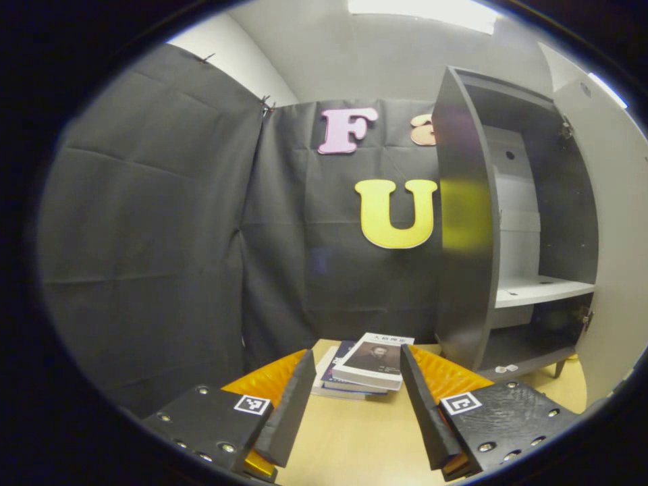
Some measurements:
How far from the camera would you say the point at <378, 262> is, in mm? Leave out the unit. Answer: 849
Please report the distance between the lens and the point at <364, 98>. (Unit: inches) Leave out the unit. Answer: 38.3
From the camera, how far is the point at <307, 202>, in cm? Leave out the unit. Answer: 94.1
